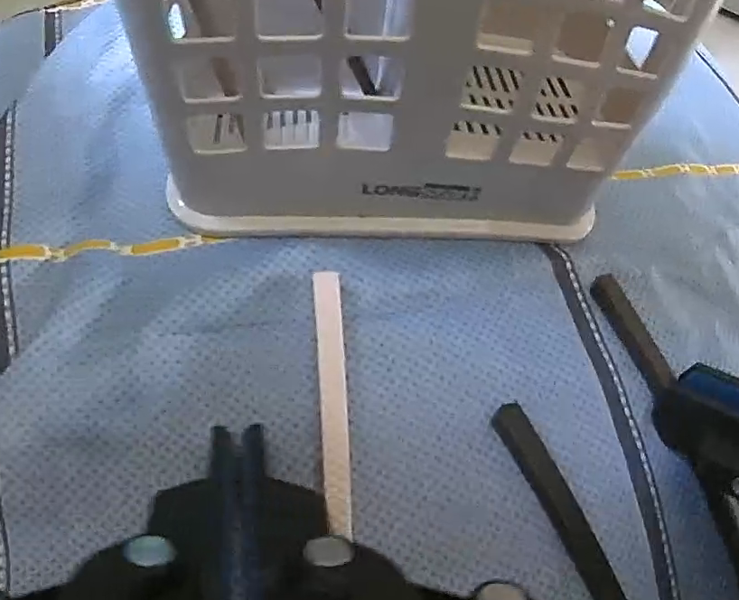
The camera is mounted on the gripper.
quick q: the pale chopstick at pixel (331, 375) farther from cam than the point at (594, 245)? no
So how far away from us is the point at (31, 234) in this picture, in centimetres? 14
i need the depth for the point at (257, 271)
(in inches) 6
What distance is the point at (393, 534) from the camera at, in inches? 4
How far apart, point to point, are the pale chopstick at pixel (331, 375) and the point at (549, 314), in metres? 0.06
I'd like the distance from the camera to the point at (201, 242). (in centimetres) 15
